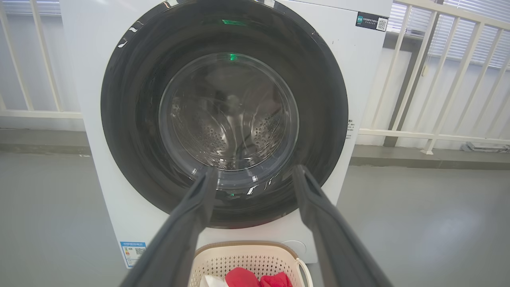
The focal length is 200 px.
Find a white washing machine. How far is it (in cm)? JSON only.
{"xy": [220, 81], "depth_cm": 40.3}
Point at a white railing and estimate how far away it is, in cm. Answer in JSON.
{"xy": [440, 10], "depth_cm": 104.8}
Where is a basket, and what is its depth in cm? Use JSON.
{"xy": [268, 258], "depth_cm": 53.8}
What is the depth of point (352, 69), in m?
0.393
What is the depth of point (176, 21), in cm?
30.1
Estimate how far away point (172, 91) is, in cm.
39.0
